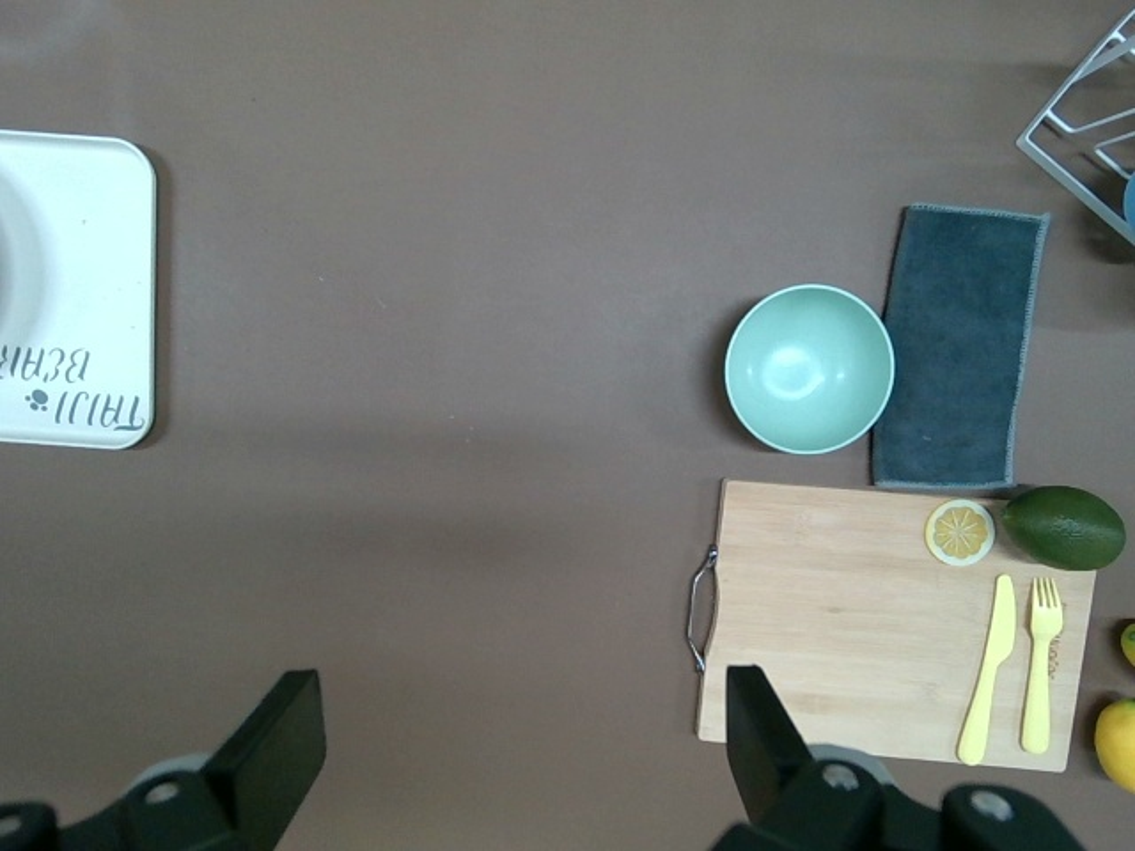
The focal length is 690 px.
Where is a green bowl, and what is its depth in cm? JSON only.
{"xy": [809, 359], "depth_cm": 57.3}
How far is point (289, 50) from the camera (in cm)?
57.0
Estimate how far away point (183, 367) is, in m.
0.60
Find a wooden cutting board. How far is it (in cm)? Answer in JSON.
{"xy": [864, 630], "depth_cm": 59.3}
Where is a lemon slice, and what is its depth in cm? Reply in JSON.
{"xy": [960, 527], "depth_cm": 58.2}
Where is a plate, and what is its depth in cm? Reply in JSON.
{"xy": [77, 194], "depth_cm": 58.0}
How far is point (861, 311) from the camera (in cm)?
54.0
